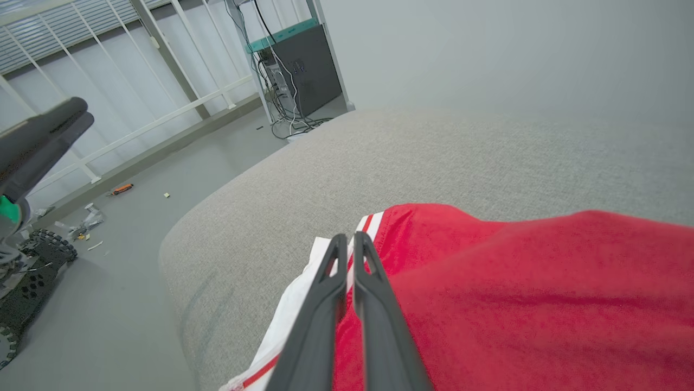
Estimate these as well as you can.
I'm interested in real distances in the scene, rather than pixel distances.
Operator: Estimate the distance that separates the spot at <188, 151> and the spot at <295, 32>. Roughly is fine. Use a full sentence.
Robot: The straight-line distance between the spot at <188, 151> and the spot at <295, 32> is 1.1 metres.
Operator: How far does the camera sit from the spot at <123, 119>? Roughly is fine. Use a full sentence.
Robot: The camera is separated from the spot at <123, 119> by 1.7 metres.
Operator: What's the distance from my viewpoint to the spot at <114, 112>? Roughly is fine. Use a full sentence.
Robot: The distance from the camera to the spot at <114, 112> comes out to 1.6 metres.
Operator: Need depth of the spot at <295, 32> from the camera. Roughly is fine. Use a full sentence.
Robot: In this image, the depth of the spot at <295, 32> is roughly 1.3 metres.
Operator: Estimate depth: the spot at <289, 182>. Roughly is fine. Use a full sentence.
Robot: The camera is separated from the spot at <289, 182> by 0.4 metres.
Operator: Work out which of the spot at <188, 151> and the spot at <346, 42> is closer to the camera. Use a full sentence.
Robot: Looking at the spot at <188, 151> and the spot at <346, 42>, the camera sits closer to the spot at <346, 42>.
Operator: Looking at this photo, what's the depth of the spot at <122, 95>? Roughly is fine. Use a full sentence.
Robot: Seen from the camera, the spot at <122, 95> lies at a depth of 1.6 metres.
